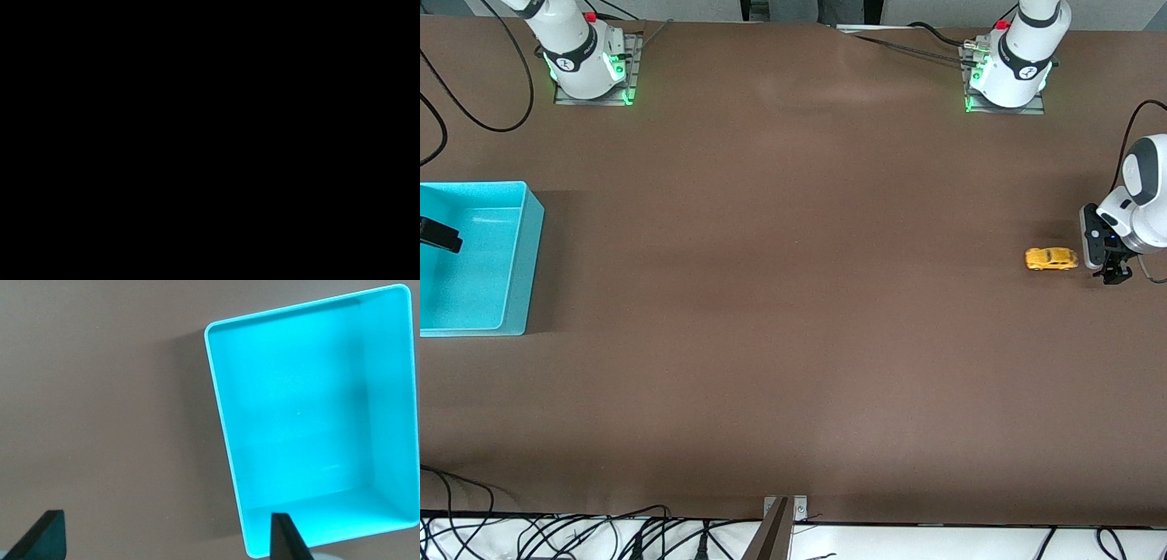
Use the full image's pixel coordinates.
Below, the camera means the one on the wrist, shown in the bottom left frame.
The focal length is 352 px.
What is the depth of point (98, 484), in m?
0.546
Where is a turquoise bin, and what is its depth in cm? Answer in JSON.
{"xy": [299, 409], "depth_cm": 52.8}
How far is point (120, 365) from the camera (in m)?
0.505
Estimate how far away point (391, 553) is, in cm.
59.2
